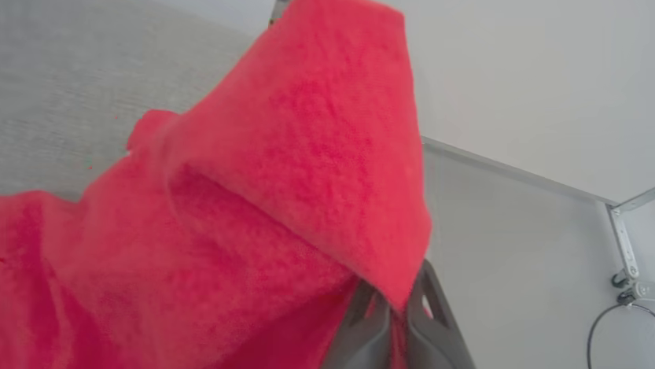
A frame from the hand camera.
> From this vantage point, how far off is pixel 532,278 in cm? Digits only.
81.3
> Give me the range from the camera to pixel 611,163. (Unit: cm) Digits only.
88.6
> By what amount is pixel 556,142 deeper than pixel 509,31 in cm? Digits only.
23.1
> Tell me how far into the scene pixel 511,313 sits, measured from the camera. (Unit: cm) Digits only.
75.1
